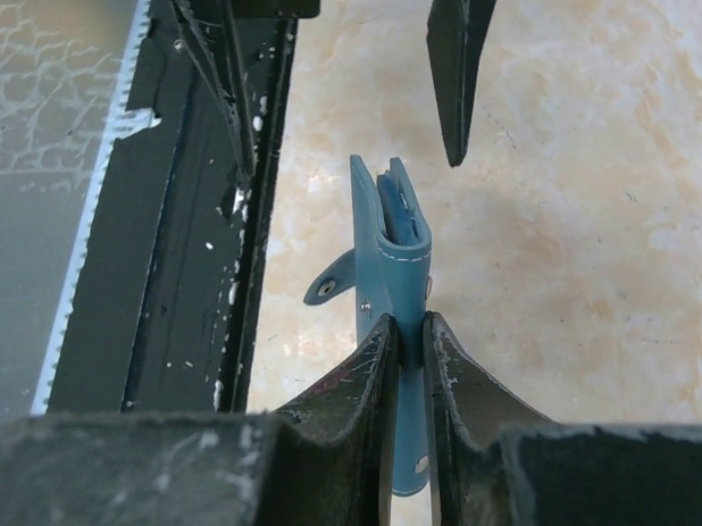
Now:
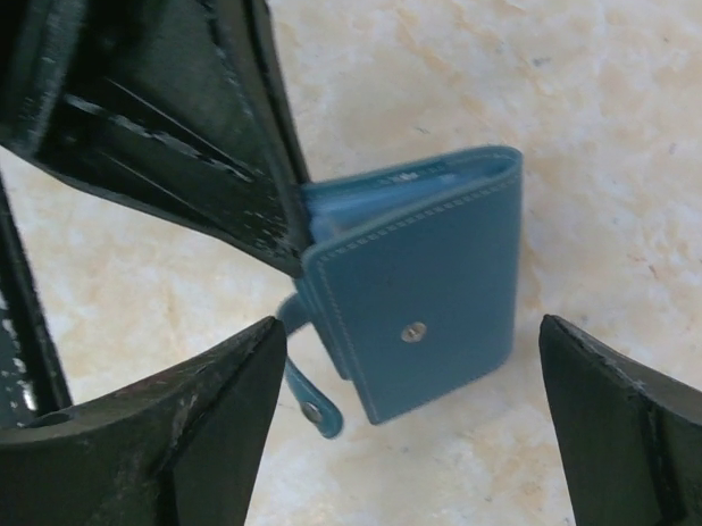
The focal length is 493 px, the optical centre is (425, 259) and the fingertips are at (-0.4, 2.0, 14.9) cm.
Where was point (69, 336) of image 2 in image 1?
[277, 259]
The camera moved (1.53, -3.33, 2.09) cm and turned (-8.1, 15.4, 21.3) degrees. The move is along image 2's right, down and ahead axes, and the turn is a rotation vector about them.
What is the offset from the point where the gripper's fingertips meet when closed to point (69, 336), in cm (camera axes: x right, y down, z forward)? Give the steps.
In image 1: (277, 259)
Lens distortion: small
Without the rotation = (277, 259) rotated by (8.1, -15.4, -21.3) degrees = (117, 273)
Parallax in y = 273 - 336 = -63 px
Pixels from centre = 273 - 259 = 14 px
Depth = (focal length × move down - pixels from centre × move ahead) / parallax = (493 × (-3.33) - 14 × 2.09) / (-63) = (-1641.69 - 29.26) / (-63) = -1670.95 / (-63) = 26.5 cm
Right of the camera ≈ -19.4 cm
Down from the camera ≈ 4.2 cm
Offset = (right, down, depth) - fingertips = (-19.4, 4.2, 26.5) - (-0.4, 2.0, 14.9) = (-19.0, 2.2, 11.6) cm
Between the fingers? no
